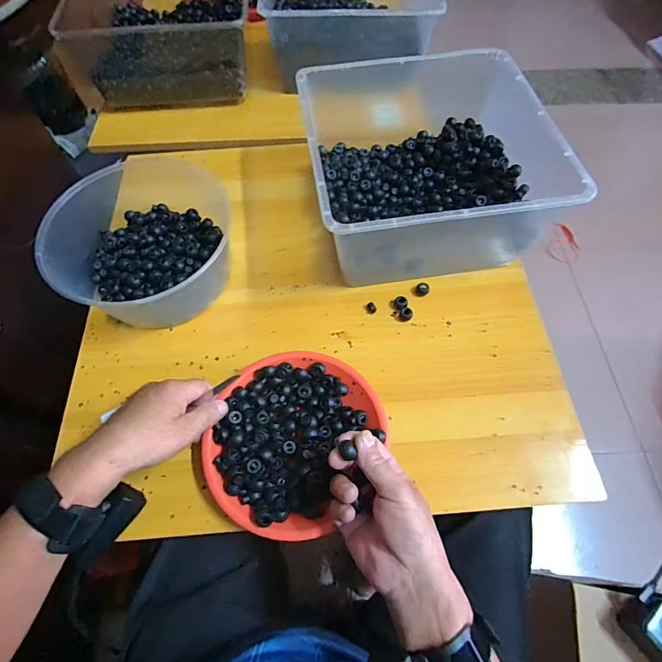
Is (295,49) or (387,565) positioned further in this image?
(295,49)

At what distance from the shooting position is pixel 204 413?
16.02 inches

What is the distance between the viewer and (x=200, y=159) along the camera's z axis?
661 millimetres

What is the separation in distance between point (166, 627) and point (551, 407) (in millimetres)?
478

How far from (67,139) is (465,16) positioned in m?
1.772

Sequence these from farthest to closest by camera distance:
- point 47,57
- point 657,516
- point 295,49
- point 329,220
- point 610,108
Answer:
point 610,108 > point 47,57 > point 657,516 > point 295,49 > point 329,220

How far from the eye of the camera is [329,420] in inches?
17.64

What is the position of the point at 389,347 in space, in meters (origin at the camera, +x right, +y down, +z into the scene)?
(0.074, 0.021, 0.510)

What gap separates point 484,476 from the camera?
0.435m

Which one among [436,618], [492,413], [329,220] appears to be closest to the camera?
[436,618]

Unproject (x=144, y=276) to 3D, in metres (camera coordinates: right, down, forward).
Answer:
(-0.244, -0.071, 0.522)

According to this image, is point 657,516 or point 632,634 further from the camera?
point 657,516

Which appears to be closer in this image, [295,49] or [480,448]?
[480,448]

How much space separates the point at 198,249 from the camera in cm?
54.7

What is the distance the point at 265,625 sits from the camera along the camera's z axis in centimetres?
41.1

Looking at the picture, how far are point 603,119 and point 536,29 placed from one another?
24.54 inches

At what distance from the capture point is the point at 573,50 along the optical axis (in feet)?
5.422

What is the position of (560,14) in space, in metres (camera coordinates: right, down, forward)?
(0.927, -1.279, 1.620)

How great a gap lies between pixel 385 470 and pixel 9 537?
294 mm

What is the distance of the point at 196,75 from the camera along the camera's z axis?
2.210 feet

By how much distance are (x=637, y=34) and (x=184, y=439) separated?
6.603 ft

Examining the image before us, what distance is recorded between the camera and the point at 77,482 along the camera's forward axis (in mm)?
319

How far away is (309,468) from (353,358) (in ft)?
0.475
